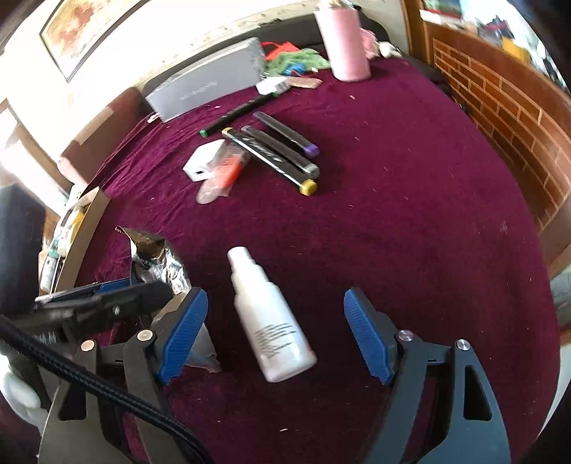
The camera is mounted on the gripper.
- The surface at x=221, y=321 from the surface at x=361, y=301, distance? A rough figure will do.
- Approximately 4 in.
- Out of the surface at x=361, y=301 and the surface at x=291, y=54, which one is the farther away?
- The surface at x=291, y=54.
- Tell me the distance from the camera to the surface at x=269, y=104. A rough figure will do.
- Approximately 12 in.
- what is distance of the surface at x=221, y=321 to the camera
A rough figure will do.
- Approximately 6 in.
